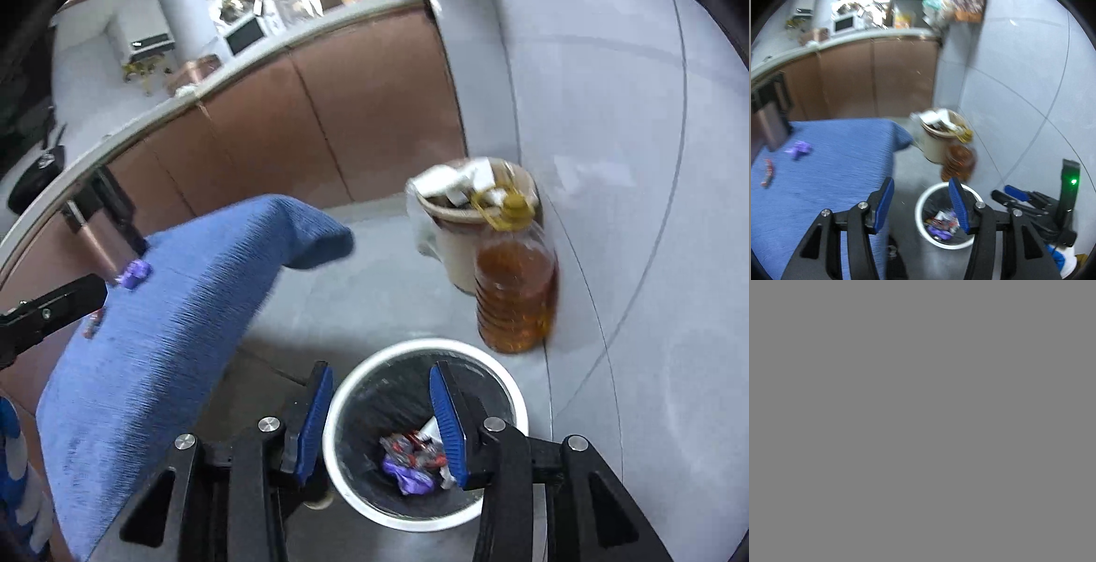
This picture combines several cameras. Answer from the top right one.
Q: Distance to point [948, 175] exceeds distance to the white-rimmed trash bin located at [920, 224] by how much in cm?
A: 36.2 centimeters
Q: Tell me: the cluttered counter located at [871, 75] or point [1029, 95], which is nearer the camera?
A: point [1029, 95]
Q: Estimate how far from the lens point [950, 122] is. In cm, please.
A: 84.4 centimeters
Q: What distance separates the blue cloth located at [832, 161] from the camera in cm?
A: 26.0 centimeters
Q: is point [825, 113] more distant from the lens than point [911, 242]
Answer yes or no.
A: yes
Q: Depth of point [903, 166] from the viewer in cm?
A: 83.6 centimeters
Q: Tell me the distance between the camera and point [961, 97]. In cm, please.
A: 80.5 centimeters
Q: How much distance lies between point [1029, 95] and the cluttered counter located at [871, 75], point to point in cm?
A: 91.9 centimeters
